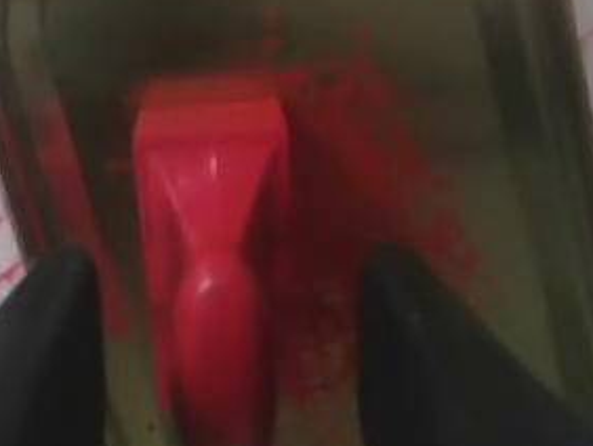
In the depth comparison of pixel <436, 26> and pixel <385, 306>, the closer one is pixel <385, 306>.
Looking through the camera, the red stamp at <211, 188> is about 0.117 m away.
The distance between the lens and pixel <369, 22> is 0.146 m.
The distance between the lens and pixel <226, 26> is 0.144 m.
